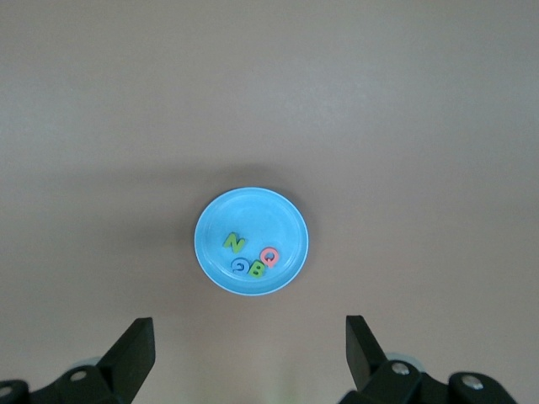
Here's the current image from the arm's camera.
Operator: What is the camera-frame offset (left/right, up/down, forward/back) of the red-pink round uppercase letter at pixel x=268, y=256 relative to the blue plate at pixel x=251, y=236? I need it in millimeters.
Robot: 30 mm to the right / 37 mm down / 5 mm forward
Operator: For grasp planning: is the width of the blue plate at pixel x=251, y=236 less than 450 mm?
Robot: yes
